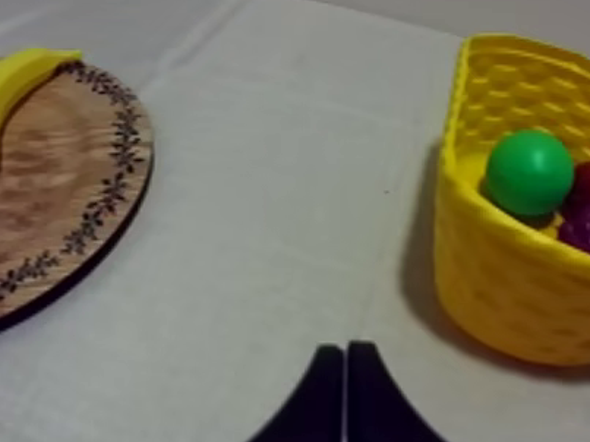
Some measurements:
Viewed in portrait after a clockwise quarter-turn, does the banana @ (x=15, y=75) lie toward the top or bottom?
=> Top
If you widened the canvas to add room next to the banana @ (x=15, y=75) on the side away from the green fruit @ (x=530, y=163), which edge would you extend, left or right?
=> Left
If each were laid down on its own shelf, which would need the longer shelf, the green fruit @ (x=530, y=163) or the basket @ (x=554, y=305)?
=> The basket
